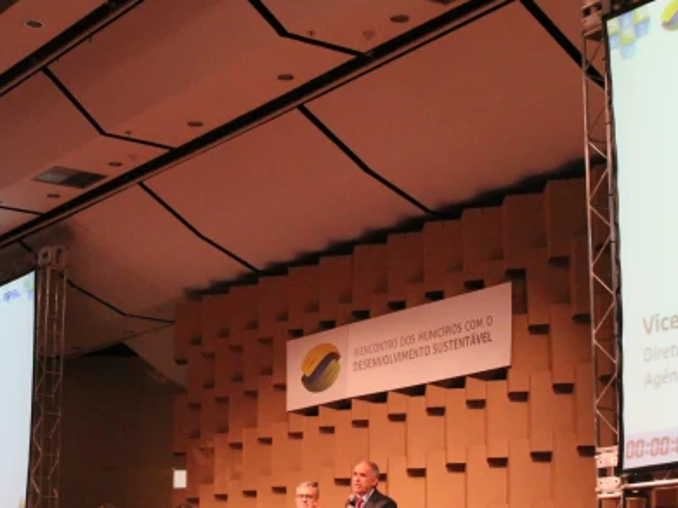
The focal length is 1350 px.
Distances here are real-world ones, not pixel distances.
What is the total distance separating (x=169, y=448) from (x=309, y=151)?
6888 millimetres

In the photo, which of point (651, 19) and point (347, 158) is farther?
point (347, 158)

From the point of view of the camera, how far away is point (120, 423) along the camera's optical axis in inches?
580

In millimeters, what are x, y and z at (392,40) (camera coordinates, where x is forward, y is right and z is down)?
(7608, 302, -1195)

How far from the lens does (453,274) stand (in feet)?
29.4

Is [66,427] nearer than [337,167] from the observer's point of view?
No

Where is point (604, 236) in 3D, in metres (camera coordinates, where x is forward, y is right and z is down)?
(7.66, 1.51, -0.10)

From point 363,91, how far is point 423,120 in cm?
41

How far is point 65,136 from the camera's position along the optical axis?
921cm

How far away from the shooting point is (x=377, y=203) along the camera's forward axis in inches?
366

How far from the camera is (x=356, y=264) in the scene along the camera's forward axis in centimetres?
986

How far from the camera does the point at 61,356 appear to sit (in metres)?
10.7

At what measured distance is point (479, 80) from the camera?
7728 mm

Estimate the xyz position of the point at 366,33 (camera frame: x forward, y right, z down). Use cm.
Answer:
(743, 15, -121)

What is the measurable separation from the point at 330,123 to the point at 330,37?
47.9 inches

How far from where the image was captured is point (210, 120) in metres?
8.76

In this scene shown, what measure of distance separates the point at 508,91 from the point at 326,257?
2.81 m

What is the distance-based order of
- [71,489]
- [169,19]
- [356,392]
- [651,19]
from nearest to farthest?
[651,19] < [169,19] < [356,392] < [71,489]

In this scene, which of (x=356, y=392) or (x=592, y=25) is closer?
(x=592, y=25)

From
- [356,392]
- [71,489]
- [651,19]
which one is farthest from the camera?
[71,489]

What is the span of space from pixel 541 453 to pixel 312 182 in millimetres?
2494

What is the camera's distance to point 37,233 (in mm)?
11353

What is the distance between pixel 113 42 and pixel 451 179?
7.52 feet
